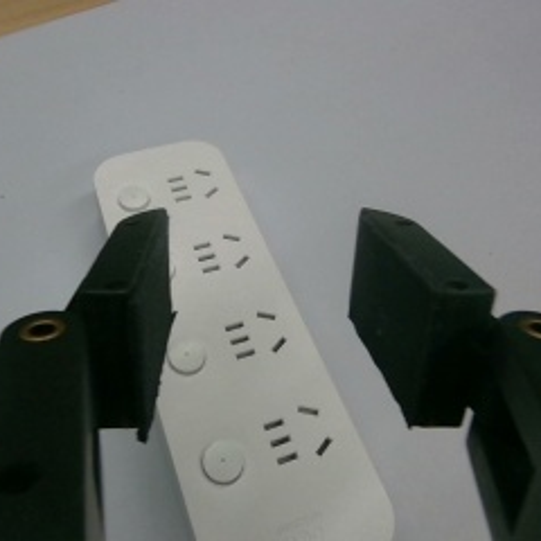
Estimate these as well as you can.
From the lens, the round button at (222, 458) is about 169 millimeters away.
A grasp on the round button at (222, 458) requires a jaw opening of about 15 millimeters.
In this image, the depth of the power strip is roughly 168 millimeters.
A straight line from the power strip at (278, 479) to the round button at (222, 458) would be 21 millimeters long.
